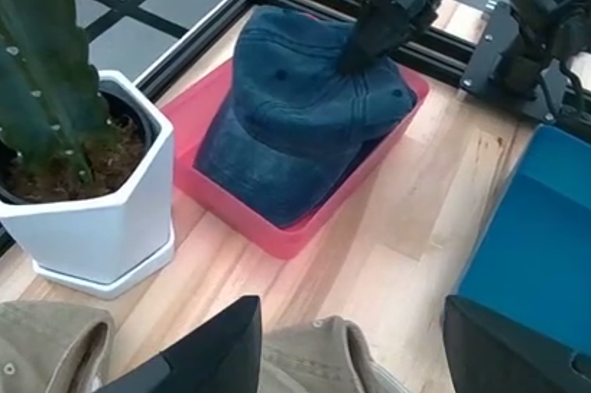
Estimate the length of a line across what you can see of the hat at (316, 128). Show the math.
Real span ≈ 15.2 cm
Edge pixels: (233, 68), (362, 161)
Span in pixels = sqrt((362 - 233)^2 + (161 - 68)^2) = 159 px
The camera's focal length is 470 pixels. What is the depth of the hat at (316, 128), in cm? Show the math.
Depth = focal length * real span / span in pixels = 470 * 15.2 / 159 = 44.9 cm
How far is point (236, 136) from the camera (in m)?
0.450
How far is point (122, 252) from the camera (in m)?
0.364
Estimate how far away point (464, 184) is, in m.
0.531
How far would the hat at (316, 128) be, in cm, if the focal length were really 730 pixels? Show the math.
Depth = focal length * real span / span in pixels = 730 * 15.2 / 159 = 69.8 cm
